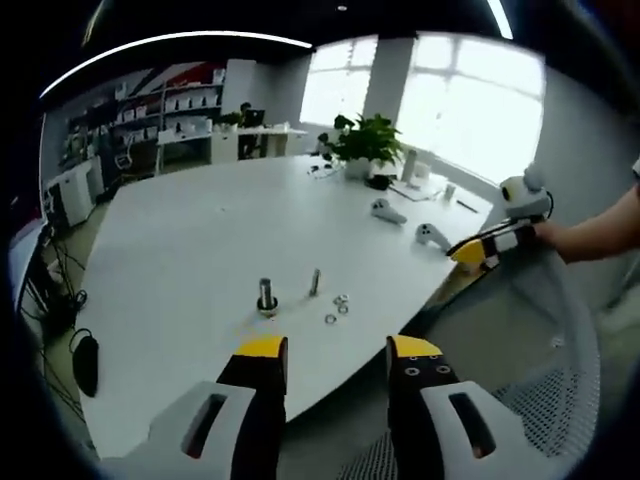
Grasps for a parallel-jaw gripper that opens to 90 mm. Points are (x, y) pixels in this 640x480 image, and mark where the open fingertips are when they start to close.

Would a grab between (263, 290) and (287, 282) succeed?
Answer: No

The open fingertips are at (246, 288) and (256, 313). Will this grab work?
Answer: No

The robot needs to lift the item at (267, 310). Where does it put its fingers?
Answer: [[255, 299], [277, 295]]

